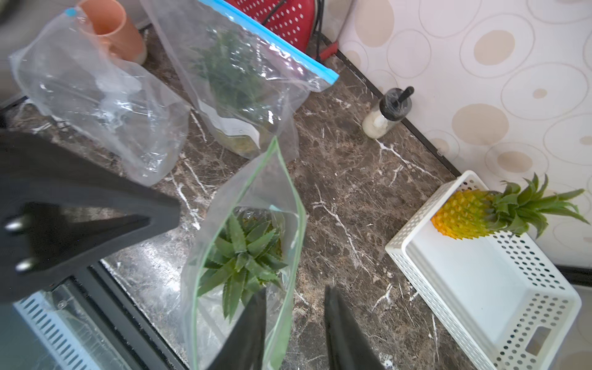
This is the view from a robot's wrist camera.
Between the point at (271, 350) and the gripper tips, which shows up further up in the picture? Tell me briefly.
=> The gripper tips are further up in the picture.
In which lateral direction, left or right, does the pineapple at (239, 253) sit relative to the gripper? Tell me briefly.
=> Left.
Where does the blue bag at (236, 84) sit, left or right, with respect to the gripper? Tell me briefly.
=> From what I can see, left.
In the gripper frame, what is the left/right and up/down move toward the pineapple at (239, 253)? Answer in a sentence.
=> Shift 6.3 centimetres to the left and 8.0 centimetres down.
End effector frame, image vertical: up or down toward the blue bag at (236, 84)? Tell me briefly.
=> Up, in its own frame.
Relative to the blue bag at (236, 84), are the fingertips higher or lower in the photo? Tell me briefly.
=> The fingertips are lower in the photo.
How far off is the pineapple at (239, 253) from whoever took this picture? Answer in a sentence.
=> Its depth is about 23.0 centimetres.
